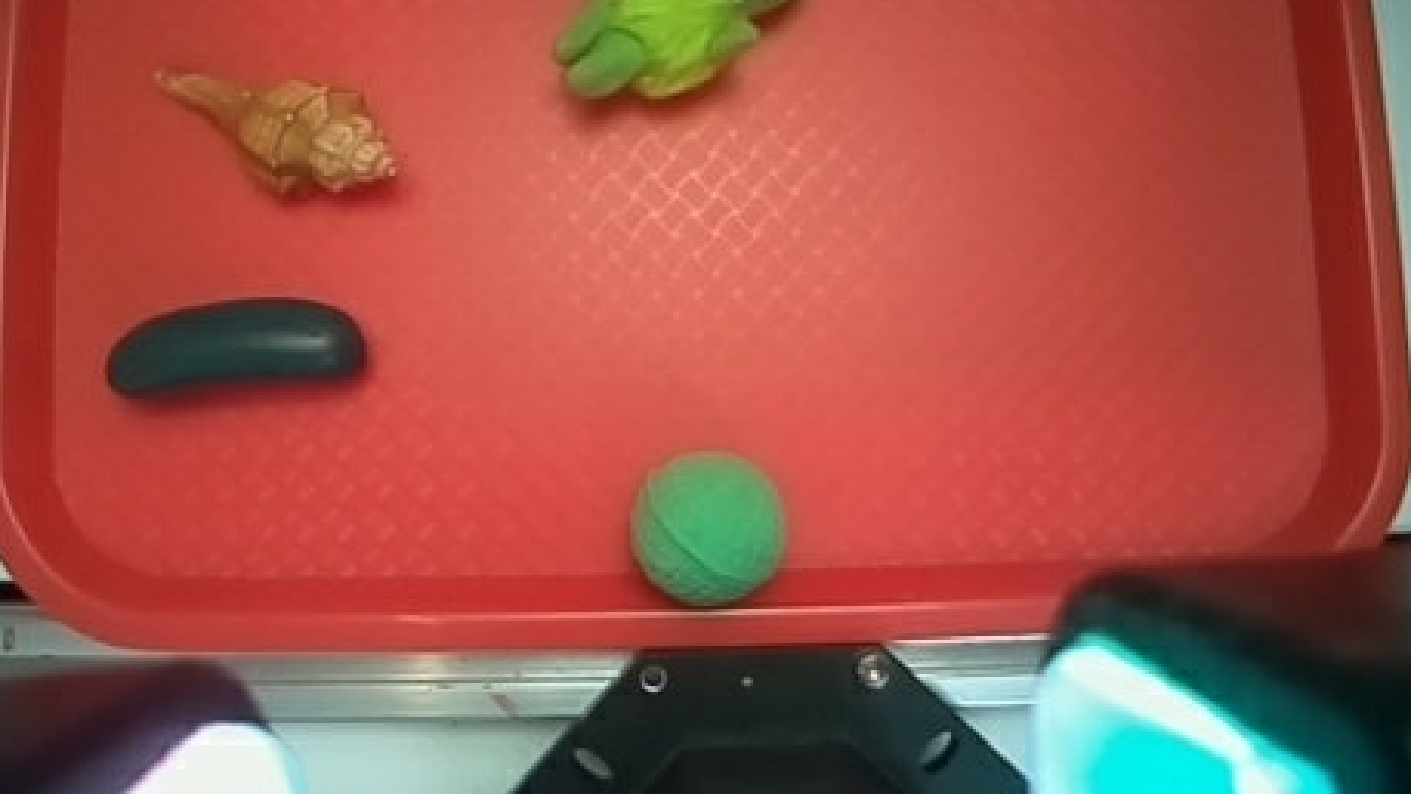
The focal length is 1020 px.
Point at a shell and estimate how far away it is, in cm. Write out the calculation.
Location: (288, 128)
Edge pixels: (270, 188), (279, 84)
Size in the image = √((279 − 270)² + (188 − 84)²) = 104 px
Actual size ≈ 2.9 cm
Distance from the camera = focal length × actual size / size in the image = 1020 × 2.9 / 104 = 28.4 cm
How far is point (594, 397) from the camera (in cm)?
29.6
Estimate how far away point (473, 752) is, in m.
0.288
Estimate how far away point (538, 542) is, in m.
0.293
